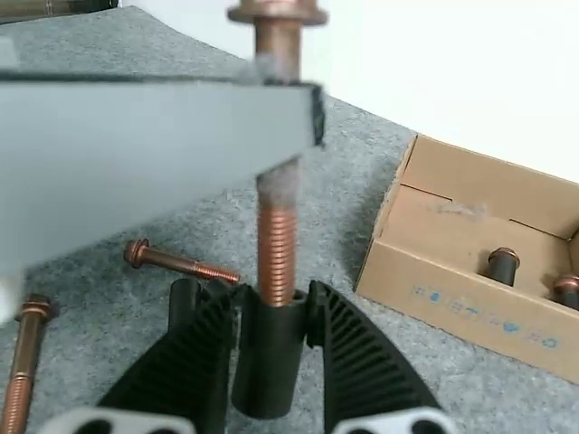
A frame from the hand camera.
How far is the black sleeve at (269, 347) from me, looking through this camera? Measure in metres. It's 0.119 m away.
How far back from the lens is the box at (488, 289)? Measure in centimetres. I'd say 22.7 cm.
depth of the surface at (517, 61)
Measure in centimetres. That's 38.9 cm.
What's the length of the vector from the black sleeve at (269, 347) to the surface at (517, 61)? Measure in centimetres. My estimate is 39.3 cm.
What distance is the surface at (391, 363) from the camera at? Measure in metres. The depth is 0.092 m.
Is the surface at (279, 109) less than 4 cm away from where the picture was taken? No.
